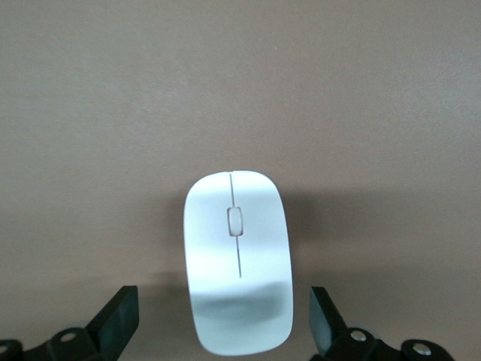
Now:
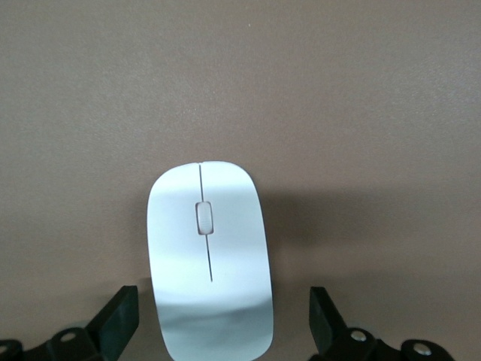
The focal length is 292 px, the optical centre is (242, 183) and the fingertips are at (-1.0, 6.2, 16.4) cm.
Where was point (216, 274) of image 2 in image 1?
[244, 271]
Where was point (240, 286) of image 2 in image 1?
[265, 280]
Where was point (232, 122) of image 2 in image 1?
[258, 135]
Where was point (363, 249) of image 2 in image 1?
[372, 248]
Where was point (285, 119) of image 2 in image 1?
[305, 133]
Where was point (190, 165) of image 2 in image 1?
[221, 174]
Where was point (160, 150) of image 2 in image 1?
[194, 159]
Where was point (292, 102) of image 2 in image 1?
[313, 118]
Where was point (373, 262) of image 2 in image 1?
[381, 261]
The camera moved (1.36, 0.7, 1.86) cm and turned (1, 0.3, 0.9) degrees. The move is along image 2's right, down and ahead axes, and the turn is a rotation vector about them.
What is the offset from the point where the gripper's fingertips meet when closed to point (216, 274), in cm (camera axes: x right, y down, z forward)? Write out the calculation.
Match in image 1: (244, 271)
Lens distortion: small
Corrected for the turn = (244, 271) rotated by (-1, -0.3, -0.9) degrees = (244, 277)
Shift in x = 244 - 216 = 28 px
Pixels from centre = 244 - 242 = 2 px
Depth = (focal length · move right - pixels from centre · move ahead) / shift = (292 · 1.36 - 2 · 1.86) / 28 = (397.12 - 3.72) / 28 = 393.4 / 28 = 14.0 cm
Right of the camera = (x - centre x) · depth / focal length = (216 - 242) · 14.0 / 292 = -1.2 cm
Down from the camera = (y - centre y) · depth / focal length = (274 - 183) · 14.0 / 292 = 4.4 cm
From the fingertips = (right, down, depth) - fingertips = (-1.2, 4.4, 14.0) - (-1.0, 6.2, 16.4) = (-0.2, -1.8, -2.4) cm
Would closing now pinch that exact spot? no
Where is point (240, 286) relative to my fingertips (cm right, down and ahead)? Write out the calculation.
Match in image 1: (265, 280)
Lens distortion: small
Corrected for the turn = (265, 280) rotated by (-1, -0.3, -0.9) degrees = (265, 285)
Shift in x = 265 - 240 = 25 px
Pixels from centre = 265 - 242 = 23 px
Depth = (focal length · move right - pixels from centre · move ahead) / shift = (292 · 1.36 - 23 · 1.86) / 25 = (397.12 - 42.78) / 25 = 354.34 / 25 = 14.2 cm
Right of the camera = (x - centre x) · depth / focal length = (240 - 242) · 14.2 / 292 = -0.1 cm
Down from the camera = (y - centre y) · depth / focal length = (286 - 183) · 14.2 / 292 = 5.0 cm
From the fingertips = (right, down, depth) - fingertips = (-0.1, 5.0, 14.2) - (-1.0, 6.2, 16.4) = (0.9, -1.2, -2.2) cm
Would closing now pinch that exact spot? maybe
